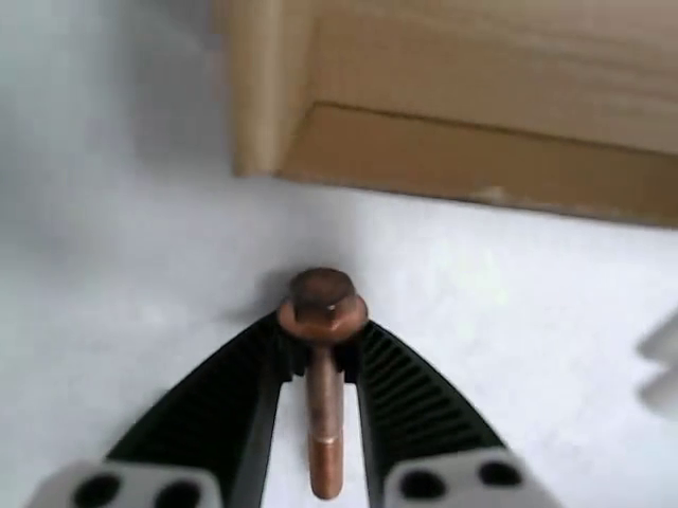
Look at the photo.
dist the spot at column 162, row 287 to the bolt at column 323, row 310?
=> 1.6 in
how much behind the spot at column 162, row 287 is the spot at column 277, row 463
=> 0.9 in
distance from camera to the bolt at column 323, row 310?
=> 4.2 in
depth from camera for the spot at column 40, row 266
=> 4.4 in
